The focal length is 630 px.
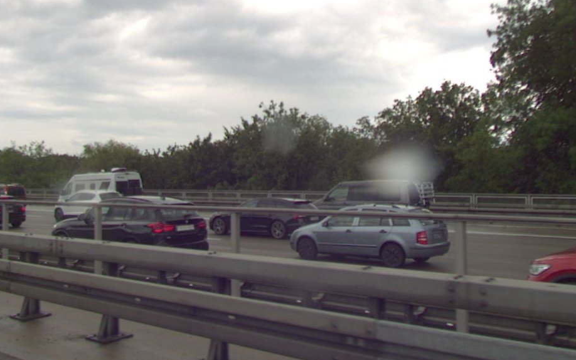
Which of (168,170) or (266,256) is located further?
(168,170)

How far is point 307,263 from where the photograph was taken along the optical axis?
15.6 meters

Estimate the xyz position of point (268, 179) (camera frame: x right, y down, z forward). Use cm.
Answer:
(-162, -9, 5030)

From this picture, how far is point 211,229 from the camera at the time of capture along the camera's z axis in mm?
14367

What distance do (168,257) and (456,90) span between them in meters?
69.4

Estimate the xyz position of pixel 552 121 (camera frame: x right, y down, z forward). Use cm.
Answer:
(1406, -304, 3438)

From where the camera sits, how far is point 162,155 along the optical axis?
66002 millimetres

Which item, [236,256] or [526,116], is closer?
[236,256]

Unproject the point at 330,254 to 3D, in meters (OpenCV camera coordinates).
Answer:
(1.08, 1.85, 16.08)

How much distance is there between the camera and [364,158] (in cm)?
7172

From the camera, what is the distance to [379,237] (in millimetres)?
14930

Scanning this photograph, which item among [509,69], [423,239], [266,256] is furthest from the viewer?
[509,69]

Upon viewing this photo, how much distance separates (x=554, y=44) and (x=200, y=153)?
32.0m

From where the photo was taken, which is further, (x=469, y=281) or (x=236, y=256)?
(x=236, y=256)

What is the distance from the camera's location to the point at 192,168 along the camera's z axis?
191 ft

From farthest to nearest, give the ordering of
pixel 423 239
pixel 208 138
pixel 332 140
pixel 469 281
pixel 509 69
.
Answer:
1. pixel 208 138
2. pixel 332 140
3. pixel 509 69
4. pixel 423 239
5. pixel 469 281

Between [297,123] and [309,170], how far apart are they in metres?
5.51

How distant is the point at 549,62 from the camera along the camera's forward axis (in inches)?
1510

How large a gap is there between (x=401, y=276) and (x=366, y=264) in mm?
1780

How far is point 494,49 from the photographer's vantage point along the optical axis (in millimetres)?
39403

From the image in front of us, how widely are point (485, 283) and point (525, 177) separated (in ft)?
148

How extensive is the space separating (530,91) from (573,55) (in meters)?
3.06

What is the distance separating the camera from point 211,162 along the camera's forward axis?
196ft
